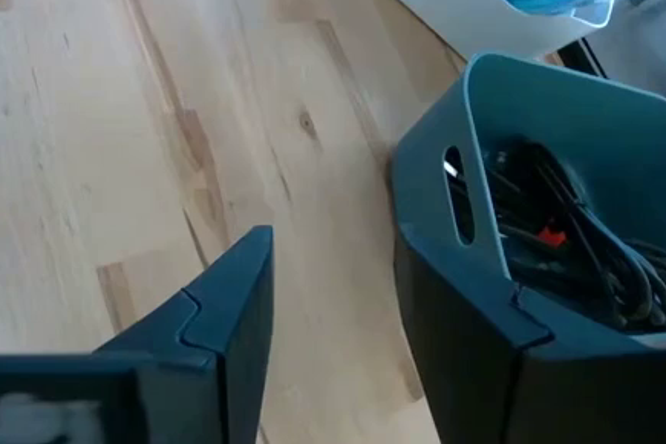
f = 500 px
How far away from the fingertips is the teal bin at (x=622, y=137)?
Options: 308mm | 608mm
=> 308mm
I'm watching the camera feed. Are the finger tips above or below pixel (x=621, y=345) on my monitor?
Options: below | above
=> above
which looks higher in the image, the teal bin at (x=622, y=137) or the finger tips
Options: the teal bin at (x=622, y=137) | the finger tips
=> the teal bin at (x=622, y=137)
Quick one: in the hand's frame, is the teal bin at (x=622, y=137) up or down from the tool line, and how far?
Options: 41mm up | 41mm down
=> 41mm down
